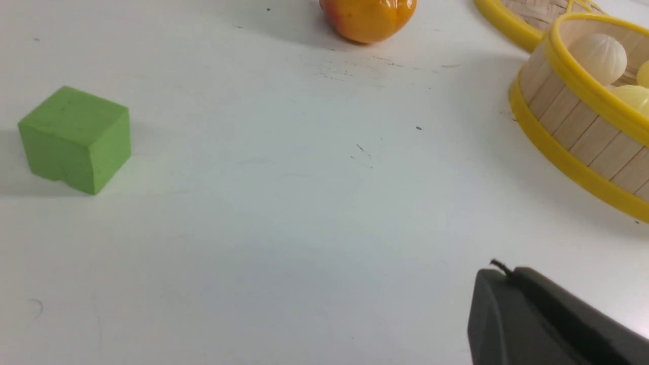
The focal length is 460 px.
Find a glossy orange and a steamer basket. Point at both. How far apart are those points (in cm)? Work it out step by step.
Glossy orange: pixel (366, 21), depth ~ 37.7 cm
Steamer basket: pixel (584, 128), depth ~ 34.3 cm
Offset in the image plane ~ 18.5 cm
Depth offset = 37.7 - 34.3 = 3.4 cm
Total distance = sqrt(offset in the image plane**2 + depth offset**2) = sqrt(18.5**2 + 3.4**2) = 18.8 cm
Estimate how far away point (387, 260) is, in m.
0.253
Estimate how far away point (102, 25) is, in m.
0.329
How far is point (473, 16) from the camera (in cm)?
53.8
